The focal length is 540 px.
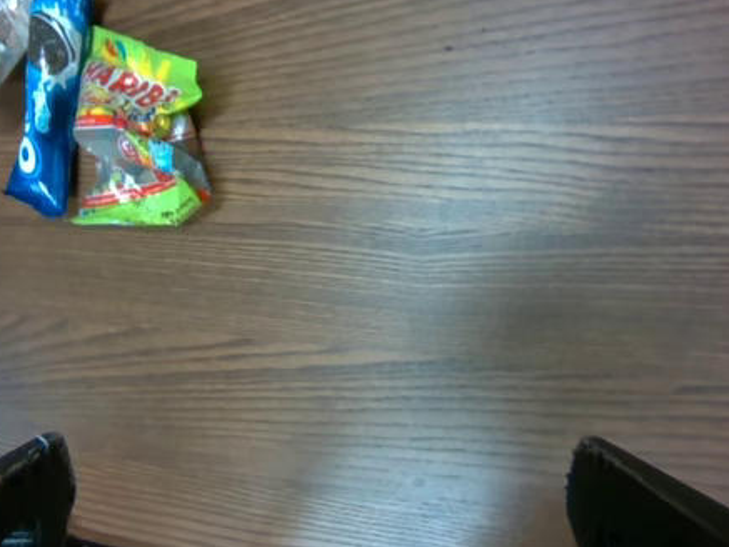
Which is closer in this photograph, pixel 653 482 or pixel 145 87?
pixel 653 482

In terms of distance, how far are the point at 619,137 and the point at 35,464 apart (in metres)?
0.366

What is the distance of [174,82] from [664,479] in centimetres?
38.6

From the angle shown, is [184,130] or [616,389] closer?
[616,389]

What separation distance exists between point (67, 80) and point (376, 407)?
0.353m

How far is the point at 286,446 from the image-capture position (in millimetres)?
425

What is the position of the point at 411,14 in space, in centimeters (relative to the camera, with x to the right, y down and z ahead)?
(3.2, -18.1, 37.7)

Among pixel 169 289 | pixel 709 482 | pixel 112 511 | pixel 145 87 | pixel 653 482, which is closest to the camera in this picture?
pixel 653 482

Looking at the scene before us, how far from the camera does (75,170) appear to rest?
0.450 meters

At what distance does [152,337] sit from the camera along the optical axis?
44.5 cm

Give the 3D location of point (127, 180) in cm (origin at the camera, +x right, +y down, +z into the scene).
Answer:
(-17.8, -7.0, 39.1)

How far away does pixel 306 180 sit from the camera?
40.4cm

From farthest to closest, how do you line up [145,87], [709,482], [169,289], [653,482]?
[169,289] > [145,87] > [709,482] > [653,482]

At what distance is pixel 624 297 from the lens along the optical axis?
362 millimetres

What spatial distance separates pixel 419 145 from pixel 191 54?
198mm

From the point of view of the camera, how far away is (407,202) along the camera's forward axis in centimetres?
38.8

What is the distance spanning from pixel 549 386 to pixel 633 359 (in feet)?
0.177

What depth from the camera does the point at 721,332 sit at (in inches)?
13.85

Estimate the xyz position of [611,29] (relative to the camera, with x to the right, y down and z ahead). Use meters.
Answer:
(0.155, -0.154, 0.351)

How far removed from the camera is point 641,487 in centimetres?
7.8

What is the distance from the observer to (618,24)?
13.77 inches

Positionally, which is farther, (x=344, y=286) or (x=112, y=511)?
(x=112, y=511)

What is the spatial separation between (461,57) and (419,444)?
10.80 inches
